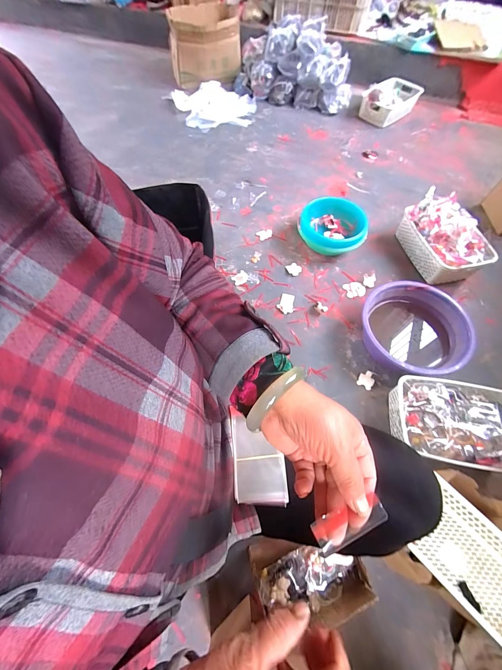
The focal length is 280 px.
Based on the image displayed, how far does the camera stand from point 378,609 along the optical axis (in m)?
0.64

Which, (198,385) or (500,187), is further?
(500,187)

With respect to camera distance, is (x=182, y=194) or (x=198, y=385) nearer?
(x=198, y=385)

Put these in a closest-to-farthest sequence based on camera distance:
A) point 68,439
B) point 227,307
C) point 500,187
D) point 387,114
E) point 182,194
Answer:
1. point 68,439
2. point 227,307
3. point 182,194
4. point 500,187
5. point 387,114

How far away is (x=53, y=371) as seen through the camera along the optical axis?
5.58 inches

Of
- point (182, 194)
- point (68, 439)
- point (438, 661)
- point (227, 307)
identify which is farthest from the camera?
point (182, 194)

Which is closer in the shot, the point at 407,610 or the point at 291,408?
the point at 291,408

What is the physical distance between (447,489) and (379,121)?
5.448 ft

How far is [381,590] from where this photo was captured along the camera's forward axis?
0.64 meters

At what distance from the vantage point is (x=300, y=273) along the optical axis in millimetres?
1023

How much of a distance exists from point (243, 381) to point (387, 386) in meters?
0.72

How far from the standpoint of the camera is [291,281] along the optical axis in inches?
39.74

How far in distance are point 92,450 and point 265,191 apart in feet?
4.22

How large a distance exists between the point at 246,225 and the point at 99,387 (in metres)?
1.07

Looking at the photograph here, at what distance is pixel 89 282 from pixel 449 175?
1.62 meters

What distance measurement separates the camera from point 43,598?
0.14 meters

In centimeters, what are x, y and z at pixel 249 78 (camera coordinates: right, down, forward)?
(-2.1, -137.6, 152.8)

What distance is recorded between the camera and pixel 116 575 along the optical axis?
16.9cm

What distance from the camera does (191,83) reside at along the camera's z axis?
1.73 m

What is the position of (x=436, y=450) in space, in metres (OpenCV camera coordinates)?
(0.432, 0.272, 0.696)

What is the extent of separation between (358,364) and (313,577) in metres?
0.54

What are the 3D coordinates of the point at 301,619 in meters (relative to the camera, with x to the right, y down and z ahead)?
(0.036, 0.210, 0.211)

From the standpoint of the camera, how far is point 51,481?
0.443 ft
